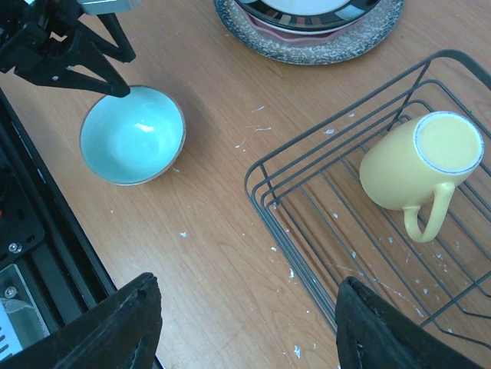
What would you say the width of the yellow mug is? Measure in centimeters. about 7.5 centimetres
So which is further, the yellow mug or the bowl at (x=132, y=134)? the bowl
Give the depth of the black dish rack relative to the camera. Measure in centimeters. about 34.6 centimetres
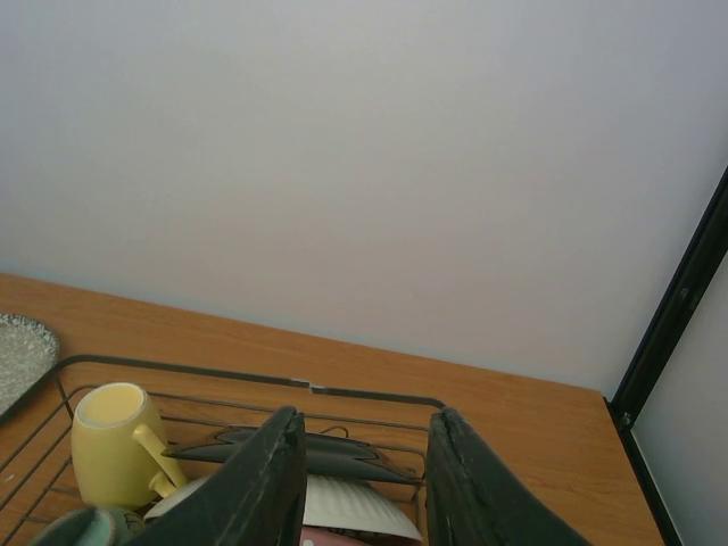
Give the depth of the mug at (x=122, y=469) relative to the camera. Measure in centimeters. about 38.7 centimetres
